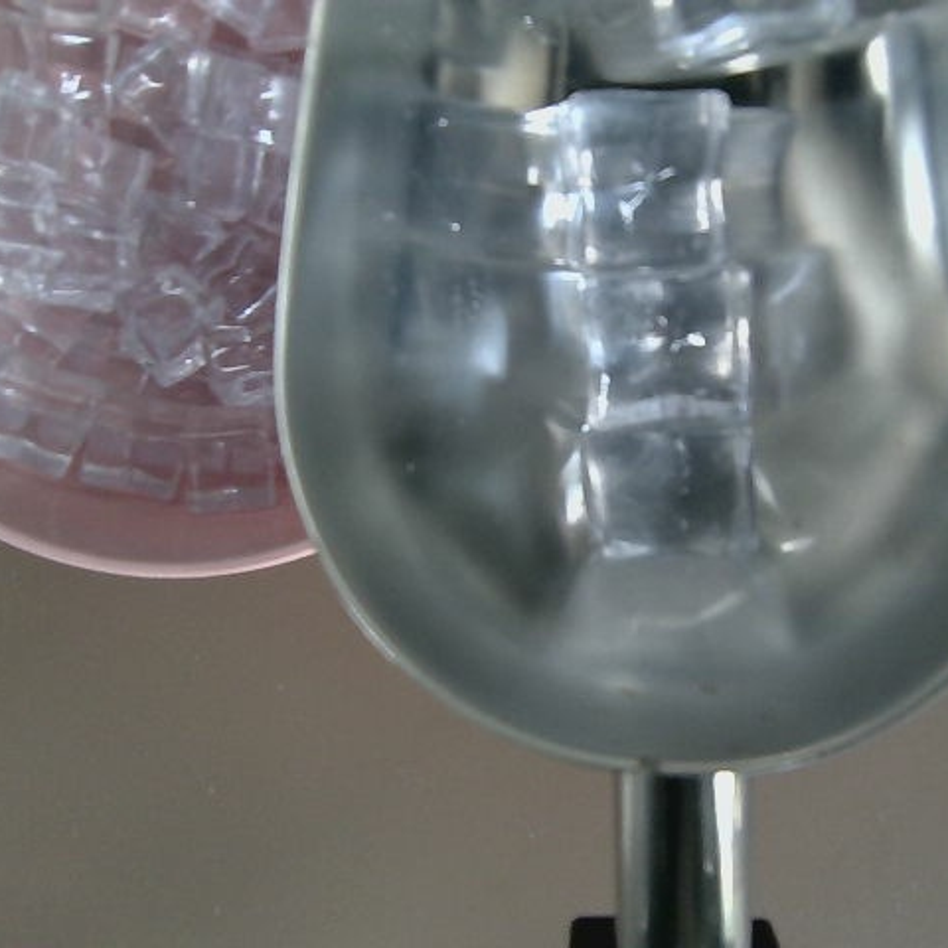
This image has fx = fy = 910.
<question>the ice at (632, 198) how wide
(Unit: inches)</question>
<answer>Approximately 1 in.</answer>
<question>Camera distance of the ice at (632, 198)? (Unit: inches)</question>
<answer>Approximately 5 in.</answer>
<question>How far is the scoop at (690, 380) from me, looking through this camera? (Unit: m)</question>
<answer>Approximately 0.13 m.</answer>
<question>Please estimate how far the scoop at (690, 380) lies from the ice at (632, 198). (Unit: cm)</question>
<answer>Approximately 3 cm.</answer>
